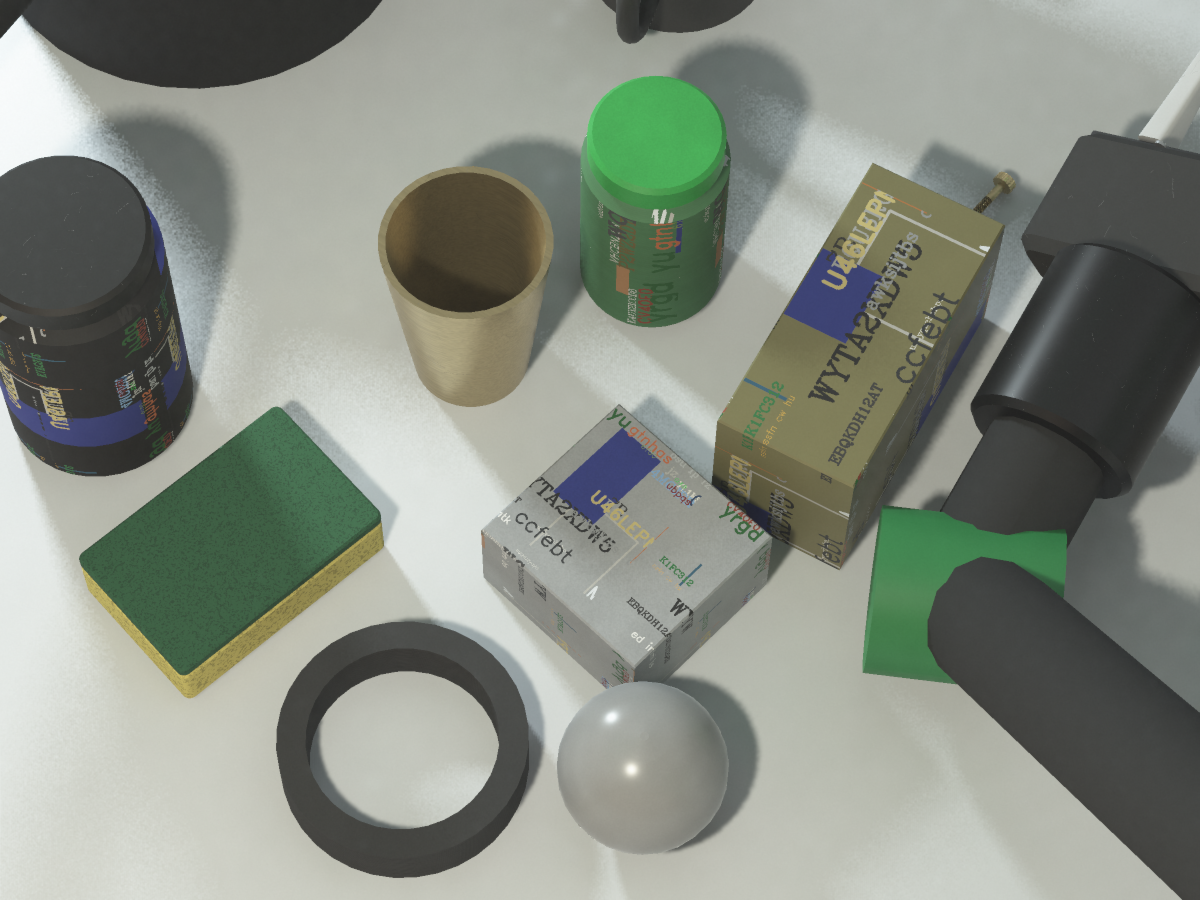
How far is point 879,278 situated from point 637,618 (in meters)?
0.169

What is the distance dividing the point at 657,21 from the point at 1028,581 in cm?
35.3

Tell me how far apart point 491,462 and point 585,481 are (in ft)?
0.227

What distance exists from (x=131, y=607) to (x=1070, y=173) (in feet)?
1.377

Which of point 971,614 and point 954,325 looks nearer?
point 971,614

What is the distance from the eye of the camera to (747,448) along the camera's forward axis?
4.457 ft

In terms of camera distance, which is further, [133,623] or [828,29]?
[828,29]

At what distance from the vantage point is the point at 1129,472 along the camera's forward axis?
4.417 feet

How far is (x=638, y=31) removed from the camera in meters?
1.472

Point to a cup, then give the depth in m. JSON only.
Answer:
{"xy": [467, 267], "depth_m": 1.435}

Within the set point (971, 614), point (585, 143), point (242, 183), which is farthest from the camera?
point (242, 183)

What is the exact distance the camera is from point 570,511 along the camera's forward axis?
1.368 m

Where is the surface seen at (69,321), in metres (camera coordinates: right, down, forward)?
(-0.201, -0.049, 1.306)

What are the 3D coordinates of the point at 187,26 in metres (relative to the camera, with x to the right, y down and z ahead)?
(-0.175, -0.180, 1.463)

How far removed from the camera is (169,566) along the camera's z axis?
1375 mm

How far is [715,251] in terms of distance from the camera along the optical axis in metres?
1.423

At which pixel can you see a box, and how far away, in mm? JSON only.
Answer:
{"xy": [625, 554], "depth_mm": 1360}

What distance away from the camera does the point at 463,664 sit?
1.365 metres

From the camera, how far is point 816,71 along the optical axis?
1516 mm
